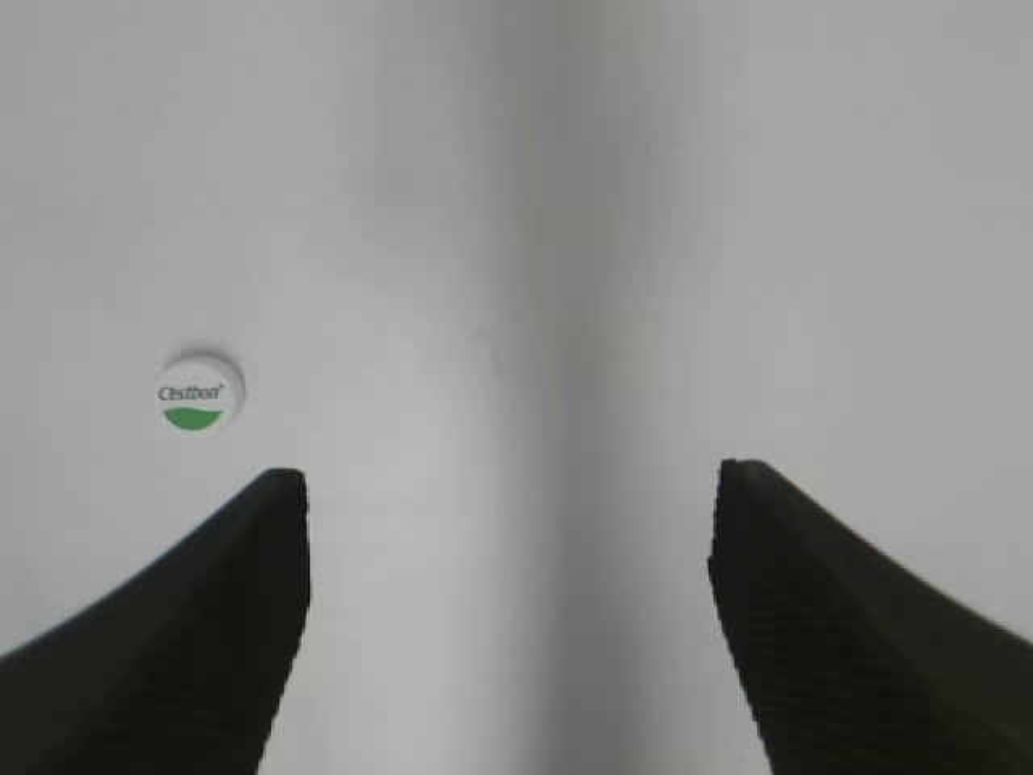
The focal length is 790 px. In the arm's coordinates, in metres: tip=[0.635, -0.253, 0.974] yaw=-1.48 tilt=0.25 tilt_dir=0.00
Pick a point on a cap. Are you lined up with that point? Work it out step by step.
Cap: at (200, 393)
Spot straight below the gripper: (492, 338)
Error right in the picture ≈ -0.109 m
Error up in the picture ≈ -0.019 m
Picture right, in the arm's axes = (cos(yaw), sin(yaw)) = (cos(-1.48), sin(-1.48)) = (0.091, -0.996)
Picture up, in the arm's axes = (-sin(yaw), cos(yaw)) = (0.996, 0.091)
Move = error right × picture right + error up × picture up = -0.109 × (0.091, -0.996) + (-0.019) × (0.996, 0.091) = (-0.029, 0.107) m
Goal = tip + move = (0.635, -0.253) + (-0.029, 0.107) = (0.606, -0.146) m
Distance to move = √((-0.029)² + 0.107²) = 0.111 m
Lined up (within 0.02 m)? 0.111 ≥ 0.02, so no
